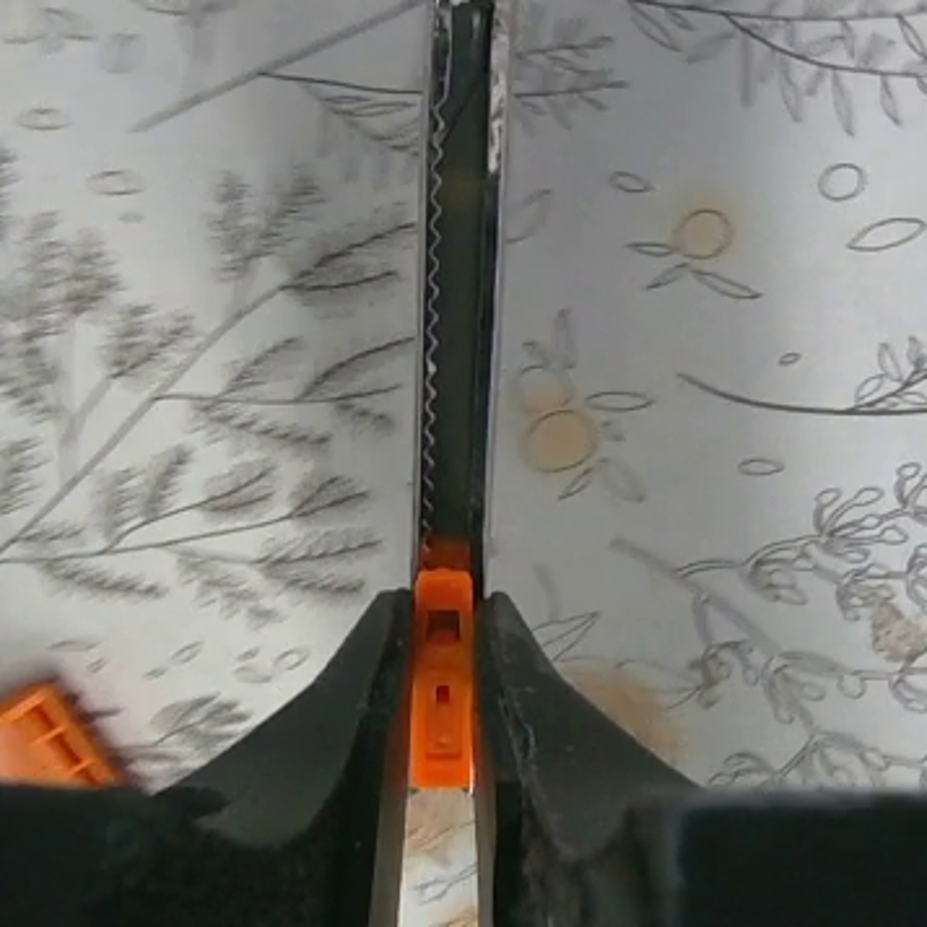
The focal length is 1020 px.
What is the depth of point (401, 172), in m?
0.165
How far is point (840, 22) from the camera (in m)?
0.150
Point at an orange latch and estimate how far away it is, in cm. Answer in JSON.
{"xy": [442, 663], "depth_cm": 13.5}
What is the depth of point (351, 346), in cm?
17.7
